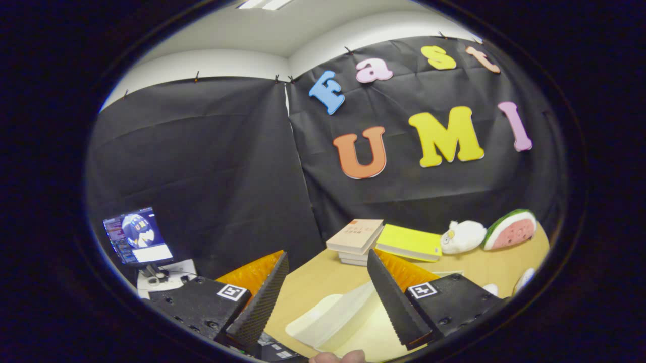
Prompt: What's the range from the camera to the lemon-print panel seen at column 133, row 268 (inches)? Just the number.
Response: no lemon-print panel in this image

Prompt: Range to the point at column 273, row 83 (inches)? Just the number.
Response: 41.8

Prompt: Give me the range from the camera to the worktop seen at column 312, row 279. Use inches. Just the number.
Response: 20.6

